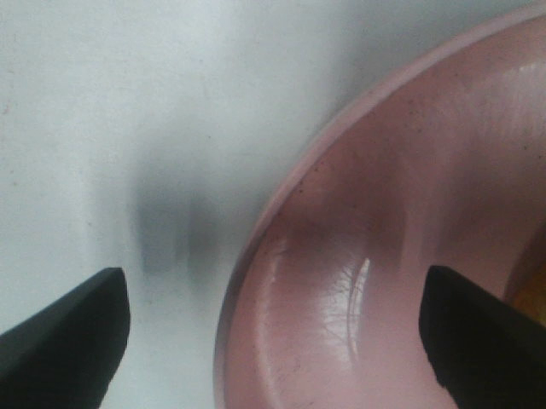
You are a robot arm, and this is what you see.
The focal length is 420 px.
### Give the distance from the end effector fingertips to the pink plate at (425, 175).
Approximately 5.9 centimetres.

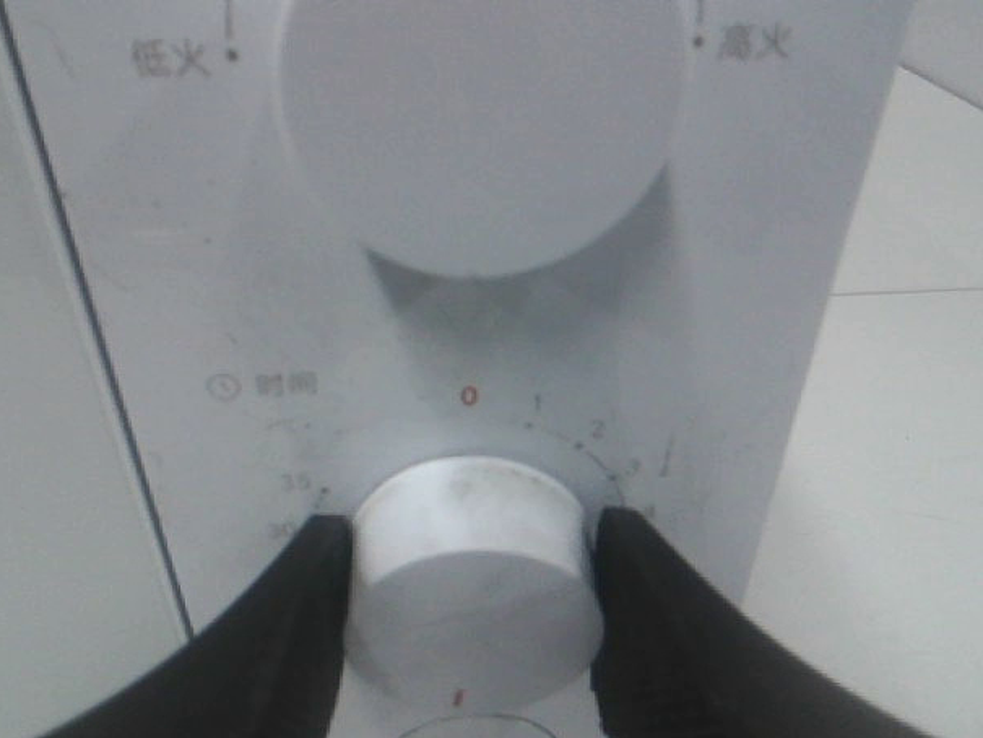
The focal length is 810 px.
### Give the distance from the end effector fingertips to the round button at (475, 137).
Approximately 6.9 centimetres.

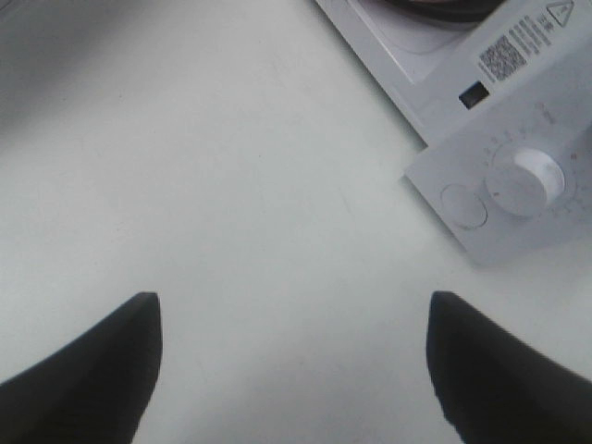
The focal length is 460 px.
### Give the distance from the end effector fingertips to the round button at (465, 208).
Approximately 23.5 centimetres.

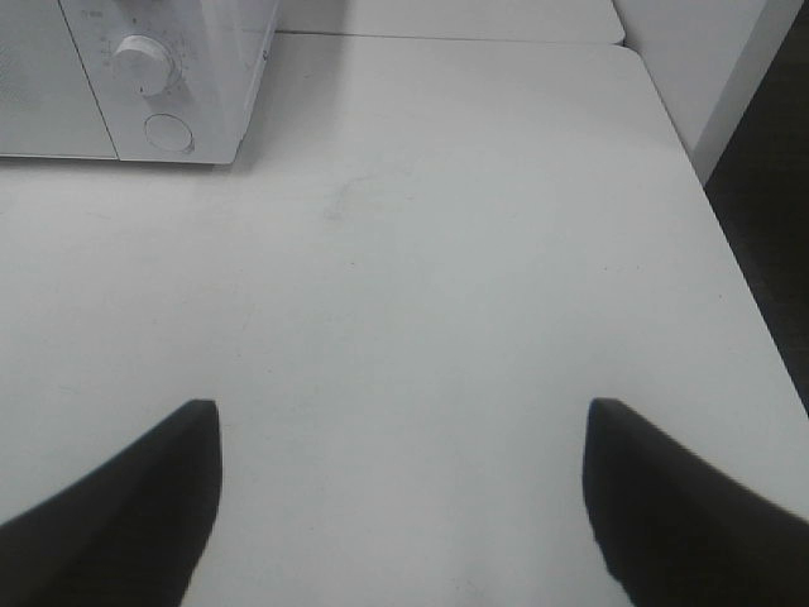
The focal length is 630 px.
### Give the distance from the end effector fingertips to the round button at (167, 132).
Approximately 43.6 centimetres.

